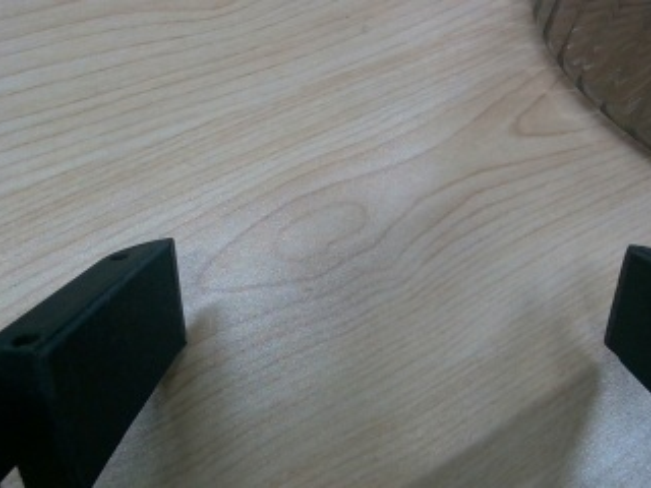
Input: what depth is the spot at pixel 468,33 at
Measure in inches. Round it.
Output: 6
Input: How far do you reckon the spot at pixel 310,434 is from the spot at pixel 468,33 in inches? Round it.
Output: 5
Input: How much distance separates the camera from the spot at pixel 570,96 in inches? Round it.
Output: 5
Input: Which is nearer to the camera, would you say: the spot at pixel 643,230 or the spot at pixel 310,434?
Output: spot at pixel 310,434
Input: Quick check: how far is the spot at pixel 643,230 from the spot at pixel 328,306 in inches? Round it.
Output: 3
Input: How much distance separates the camera from the spot at pixel 255,129 in inches? Round it.
Output: 5
Input: Compute the depth of the spot at pixel 328,306 in camera coordinates. Measure in inches. Round it.
Output: 4
